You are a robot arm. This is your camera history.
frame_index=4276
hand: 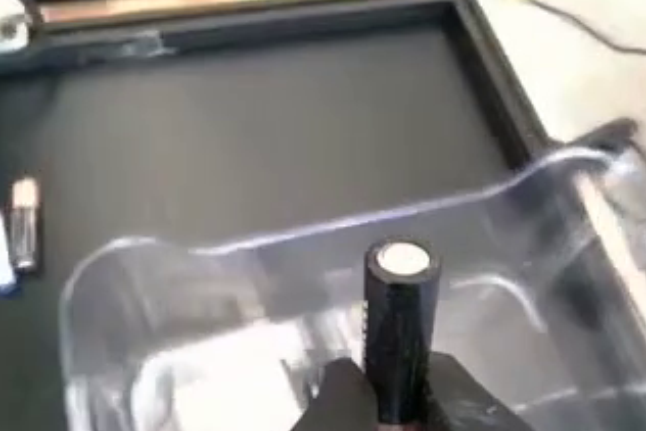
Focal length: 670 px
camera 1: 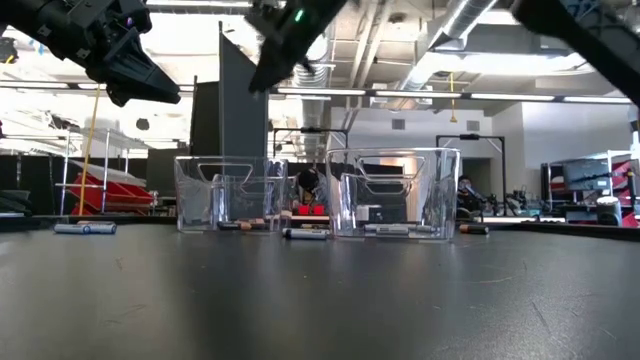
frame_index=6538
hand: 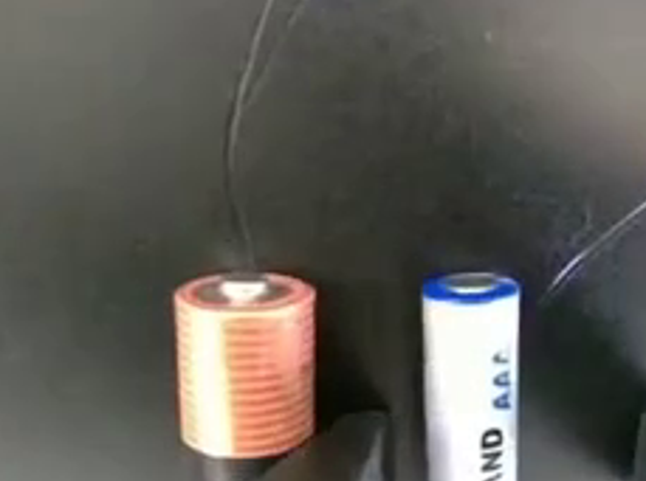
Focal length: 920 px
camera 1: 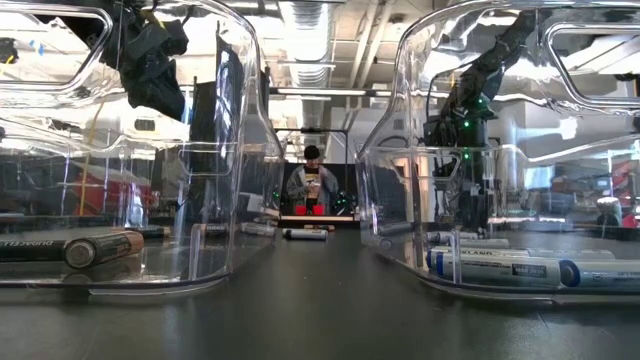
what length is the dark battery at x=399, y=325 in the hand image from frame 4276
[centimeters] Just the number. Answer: 2.5
